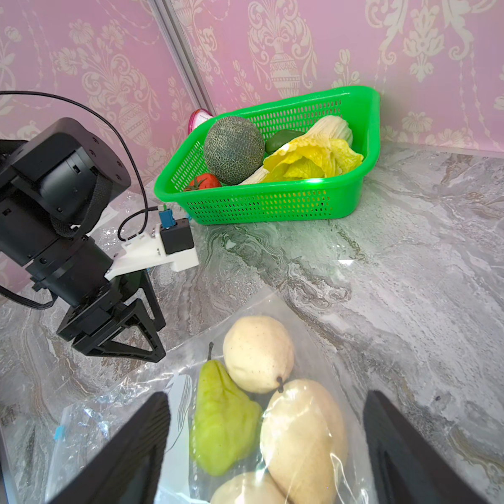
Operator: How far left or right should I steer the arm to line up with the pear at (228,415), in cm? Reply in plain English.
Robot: Laterally, the pear at (228,415) lies away from the gripper tips by 3.3 cm to the left.
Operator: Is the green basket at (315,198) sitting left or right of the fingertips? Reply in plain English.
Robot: With respect to the fingers, the green basket at (315,198) is located on the right.
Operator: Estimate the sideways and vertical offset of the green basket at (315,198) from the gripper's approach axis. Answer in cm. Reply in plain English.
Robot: To center the green basket at (315,198) on the tool axis, the gripper moves 7.1 cm to the right and 3.6 cm down.
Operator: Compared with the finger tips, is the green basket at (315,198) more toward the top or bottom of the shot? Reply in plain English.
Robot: The green basket at (315,198) is closer to the top edge than the finger tips.
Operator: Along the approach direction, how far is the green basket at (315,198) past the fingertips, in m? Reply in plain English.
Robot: For the fingertips to be even with the green basket at (315,198), the arm must advance 0.334 m.
